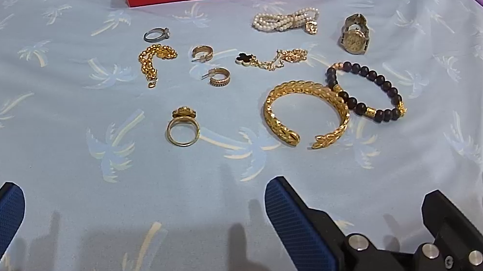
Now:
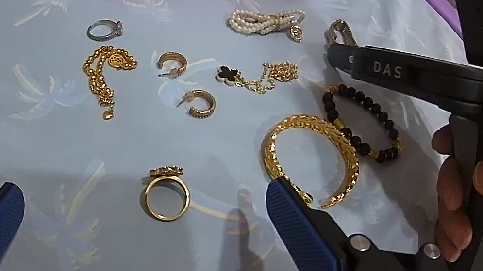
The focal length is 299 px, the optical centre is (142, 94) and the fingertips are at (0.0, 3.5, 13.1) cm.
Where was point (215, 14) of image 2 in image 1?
[244, 19]
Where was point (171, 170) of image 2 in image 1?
[187, 111]
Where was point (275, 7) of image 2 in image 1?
[294, 9]
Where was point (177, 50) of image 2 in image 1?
[206, 44]
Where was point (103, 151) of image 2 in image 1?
[144, 105]
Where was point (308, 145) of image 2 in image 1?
[305, 104]
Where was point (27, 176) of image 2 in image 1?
[90, 119]
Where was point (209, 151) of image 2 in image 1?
[221, 105]
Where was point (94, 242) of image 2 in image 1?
[128, 157]
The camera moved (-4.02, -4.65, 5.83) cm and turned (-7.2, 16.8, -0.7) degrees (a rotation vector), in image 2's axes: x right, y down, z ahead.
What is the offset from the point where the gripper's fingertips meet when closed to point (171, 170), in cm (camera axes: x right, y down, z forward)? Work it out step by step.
In image 1: (187, 111)
Lens distortion: small
Without the rotation = (187, 111) rotated by (7.2, -16.8, 0.7) degrees = (99, 73)
Disparity in y = 73 − 170 = -97 px
Pixels from centre = 73 − 94 = -21 px
Depth = (focal length × move down − pixels from centre × move ahead) / disparity = (299 × (-4.65) − (-21) × 5.83) / (-97) = (-1390.35 − (-122.43)) / (-97) = -1267.92 / (-97) = 13.1 cm
Right of the camera = (x − centre x) × depth / focal length = (171 − 142) × 13.1 / 299 = 1.3 cm
Down from the camera = (y − centre y) × depth / focal length = (170 − 94) × 13.1 / 299 = 3.3 cm
From the fingertips = (right, down, depth) − fingertips = (1.3, 3.3, 13.1) − (0.0, 3.5, 13.1) = (1.3, -0.2, 0.0) cm
Between the fingers? yes
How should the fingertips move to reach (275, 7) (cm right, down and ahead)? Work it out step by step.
In image 1: (294, 9)
Lens distortion: too large to triangulate
Depth by eye ≈ 25.0 cm
Right of the camera ≈ 12.4 cm
Down from the camera ≈ -8.1 cm
From the fingertips = (right, down, depth) − fingertips = (12.4, -8.1, 25.0) − (0.0, 3.5, 13.1) = (12.4, -11.6, 11.9) cm
Between the fingers? no
